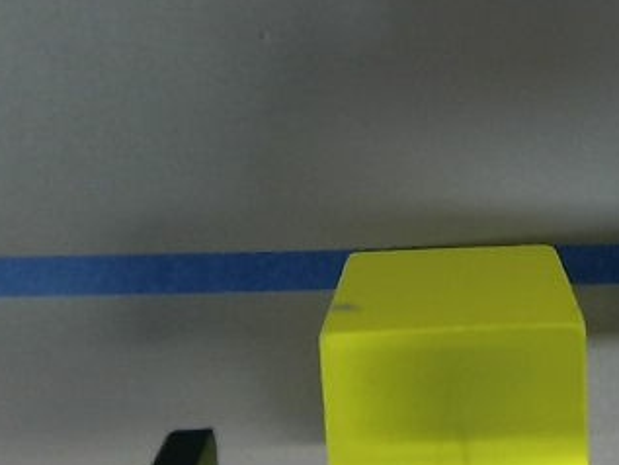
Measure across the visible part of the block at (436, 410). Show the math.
True span ≈ 4.9 cm
Endpoints: (324, 414), (586, 406)
Span in pixels = sqrt((586 - 324)^2 + (414 - 406)^2) = 262 px
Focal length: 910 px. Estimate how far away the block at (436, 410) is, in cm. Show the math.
Depth = focal length * true span / span in pixels = 910 * 4.9 / 262 = 17.0 cm
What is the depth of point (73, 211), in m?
0.215
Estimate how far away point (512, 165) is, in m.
0.211
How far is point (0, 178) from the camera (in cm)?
21.5
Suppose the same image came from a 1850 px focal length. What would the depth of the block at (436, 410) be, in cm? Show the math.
Depth = focal length * true span / span in pixels = 1850 * 4.9 / 262 = 34.6 cm
